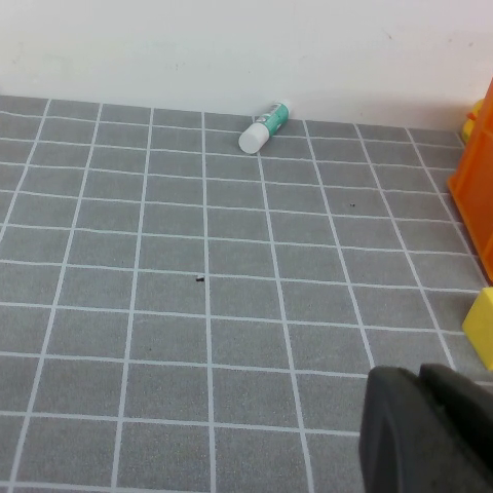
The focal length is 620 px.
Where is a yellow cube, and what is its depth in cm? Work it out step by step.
Location: (484, 323)
Edge pixels: (483, 290), (483, 362)
Span in the image = 362 − 290 = 72 px
True span ≈ 4.2 cm
Distance from the camera = focal length × true span ÷ span in the image = 620 × 4.2 ÷ 72 = 36.2 cm
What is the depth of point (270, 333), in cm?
36.9
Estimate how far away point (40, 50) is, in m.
0.534
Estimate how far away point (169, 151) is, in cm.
51.2
